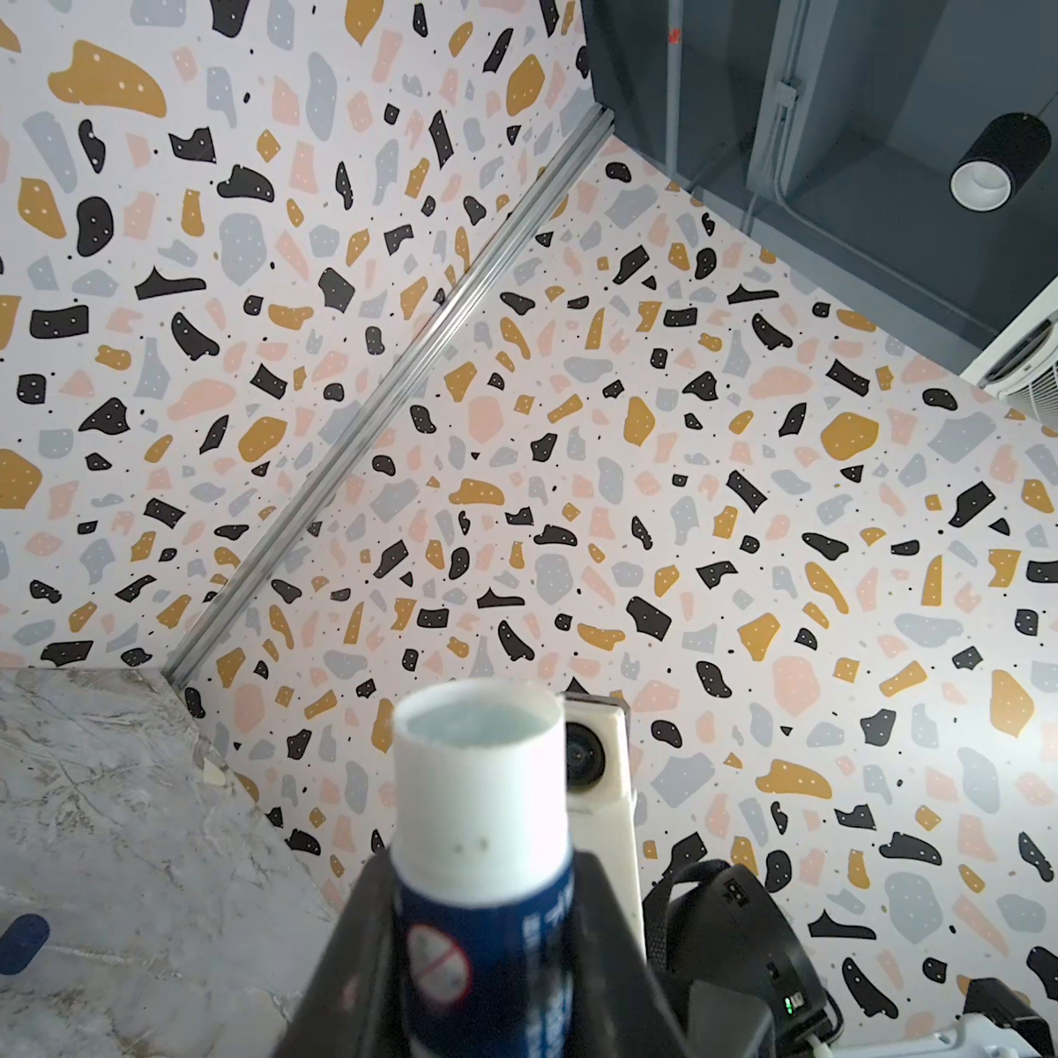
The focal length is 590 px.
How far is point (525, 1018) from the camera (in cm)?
6.3
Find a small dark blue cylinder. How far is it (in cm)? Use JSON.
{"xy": [23, 938], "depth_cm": 40.4}
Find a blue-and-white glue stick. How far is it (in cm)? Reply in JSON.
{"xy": [481, 853], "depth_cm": 7.2}
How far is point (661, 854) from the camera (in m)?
0.68
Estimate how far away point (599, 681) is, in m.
0.73
